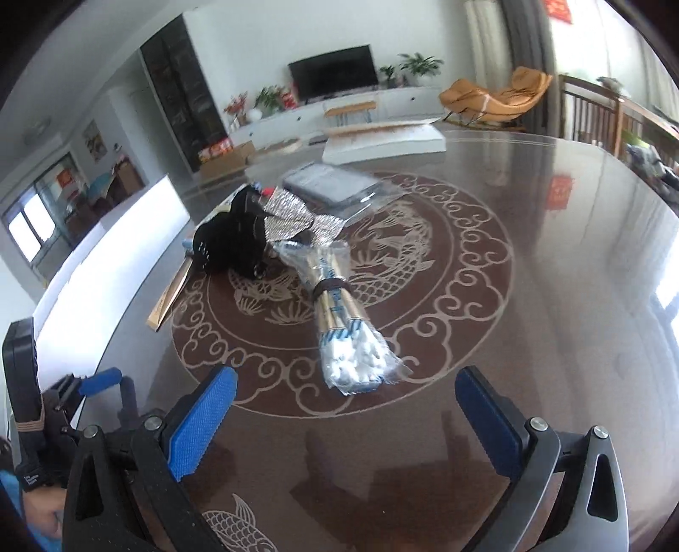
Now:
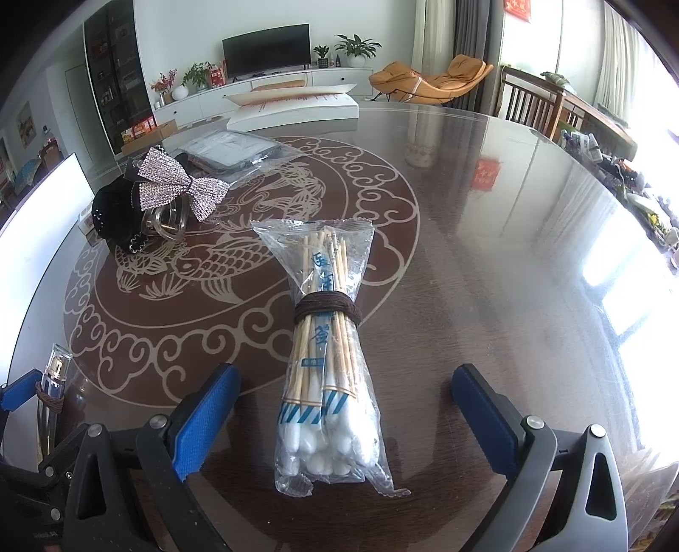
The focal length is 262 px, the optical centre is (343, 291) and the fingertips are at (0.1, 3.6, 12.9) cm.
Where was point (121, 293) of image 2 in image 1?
[242, 315]
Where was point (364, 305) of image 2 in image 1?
[471, 338]
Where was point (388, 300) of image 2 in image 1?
[490, 335]
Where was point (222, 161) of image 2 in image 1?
[331, 197]
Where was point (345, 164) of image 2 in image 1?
[444, 204]
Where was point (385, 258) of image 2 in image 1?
[488, 297]
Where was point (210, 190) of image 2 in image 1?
[329, 227]
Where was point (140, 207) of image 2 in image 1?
[265, 239]
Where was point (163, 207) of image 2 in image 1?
[286, 240]
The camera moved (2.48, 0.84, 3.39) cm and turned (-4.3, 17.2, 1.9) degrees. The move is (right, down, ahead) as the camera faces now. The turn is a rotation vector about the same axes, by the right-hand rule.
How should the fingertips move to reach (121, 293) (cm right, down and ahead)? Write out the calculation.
In image 1: (242, 315)
Lens distortion: too large to triangulate
Depth ≈ 15.1 cm
Right of the camera ≈ -17.6 cm
Down from the camera ≈ 0.1 cm
From the fingertips = (right, down, depth) − fingertips = (-17.6, 0.1, 15.1) − (0.1, 3.6, 12.9) = (-17.7, -3.5, 2.2) cm
Between the fingers? no
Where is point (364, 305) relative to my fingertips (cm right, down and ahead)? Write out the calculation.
In image 1: (471, 338)
Lens distortion: too large to triangulate
Depth ≈ 14.2 cm
Right of the camera = (x − centre x) × depth ÷ focal length = (364 − 343) × 14.2 ÷ 262 = 1.1 cm
Down from the camera = (y − centre y) × depth ÷ focal length = (305 − 291) × 14.2 ÷ 262 = 0.8 cm
From the fingertips = (right, down, depth) − fingertips = (1.1, 0.8, 14.2) − (0.1, 3.6, 12.9) = (1.0, -2.8, 1.3) cm
Between the fingers? no
